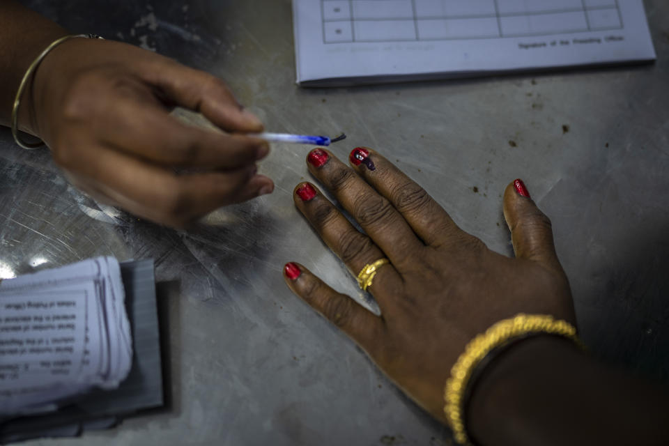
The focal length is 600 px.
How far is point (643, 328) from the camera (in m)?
0.358
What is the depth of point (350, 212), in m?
0.365
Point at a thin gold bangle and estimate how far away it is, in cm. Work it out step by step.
Location: (25, 84)
Edge pixels: (12, 136), (64, 35)
Size in the image = sqrt((64 - 12)^2 + (136 - 35)^2) = 114 px
True size: about 6.0 cm
Depth = focal length * true size / size in the image = 600 * 6.0 / 114 = 31.6 cm
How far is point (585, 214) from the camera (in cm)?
37.9
